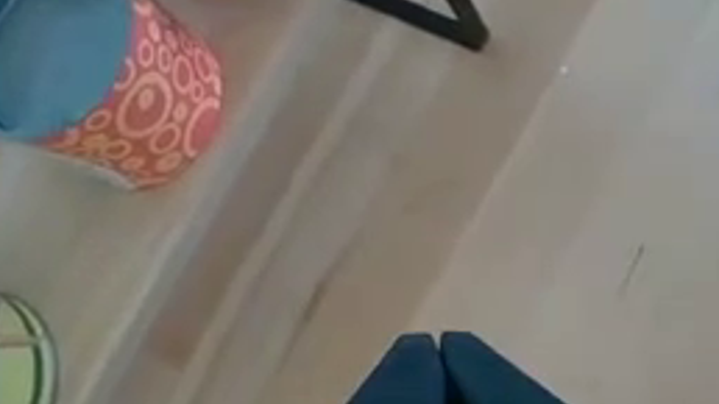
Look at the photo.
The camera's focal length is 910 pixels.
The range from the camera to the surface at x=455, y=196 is 434mm.
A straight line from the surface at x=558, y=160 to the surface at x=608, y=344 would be 87mm long.
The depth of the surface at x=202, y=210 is 314mm.
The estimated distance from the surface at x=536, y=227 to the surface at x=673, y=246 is 60mm.
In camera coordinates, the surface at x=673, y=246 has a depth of 394mm.
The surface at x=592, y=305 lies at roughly 400mm from the camera.
